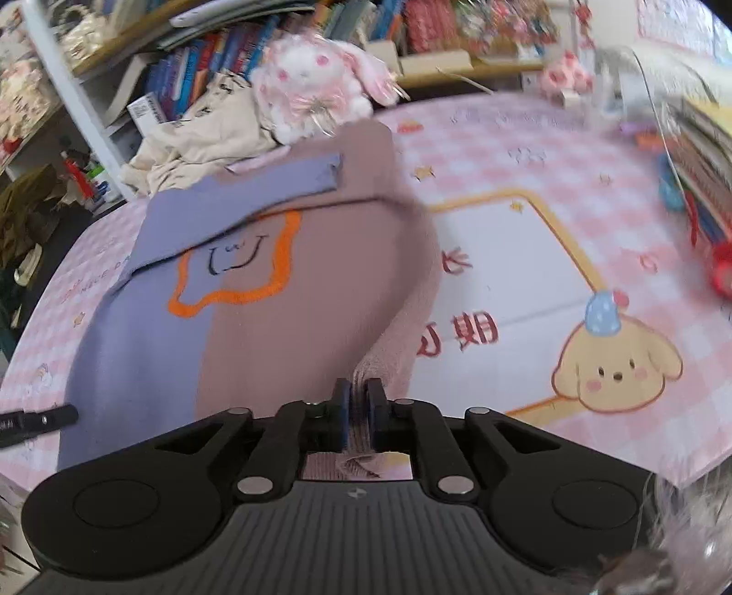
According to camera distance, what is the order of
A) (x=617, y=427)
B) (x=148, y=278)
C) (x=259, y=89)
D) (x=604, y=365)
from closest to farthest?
(x=617, y=427), (x=604, y=365), (x=148, y=278), (x=259, y=89)

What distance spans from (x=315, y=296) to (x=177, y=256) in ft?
0.664

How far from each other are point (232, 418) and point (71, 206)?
863 millimetres

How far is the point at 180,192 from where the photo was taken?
16.53 inches

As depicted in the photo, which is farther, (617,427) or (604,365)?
(604,365)

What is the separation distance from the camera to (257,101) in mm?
454

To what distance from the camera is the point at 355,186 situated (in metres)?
0.323

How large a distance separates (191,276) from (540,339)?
31.0 centimetres

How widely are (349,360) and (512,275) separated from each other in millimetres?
130

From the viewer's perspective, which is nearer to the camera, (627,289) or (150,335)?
(627,289)

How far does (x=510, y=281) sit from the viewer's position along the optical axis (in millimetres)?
223

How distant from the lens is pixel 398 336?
16.1 cm

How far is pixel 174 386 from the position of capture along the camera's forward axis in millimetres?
228

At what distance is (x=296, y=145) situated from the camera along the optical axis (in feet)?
1.463

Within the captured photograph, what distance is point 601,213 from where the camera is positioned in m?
0.239

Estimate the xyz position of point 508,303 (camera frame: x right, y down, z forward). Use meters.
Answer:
(0.103, -0.001, 0.212)

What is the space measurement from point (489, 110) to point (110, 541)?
0.552 m

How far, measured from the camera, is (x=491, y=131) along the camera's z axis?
370 millimetres

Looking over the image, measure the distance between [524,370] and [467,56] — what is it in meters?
0.545

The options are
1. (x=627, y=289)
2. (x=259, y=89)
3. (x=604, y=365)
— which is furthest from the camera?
(x=259, y=89)

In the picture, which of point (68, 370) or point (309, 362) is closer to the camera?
point (309, 362)

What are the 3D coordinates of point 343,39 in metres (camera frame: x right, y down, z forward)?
(-0.019, -0.463, 0.465)

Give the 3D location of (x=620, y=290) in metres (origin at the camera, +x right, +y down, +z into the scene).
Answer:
(0.190, -0.010, 0.190)
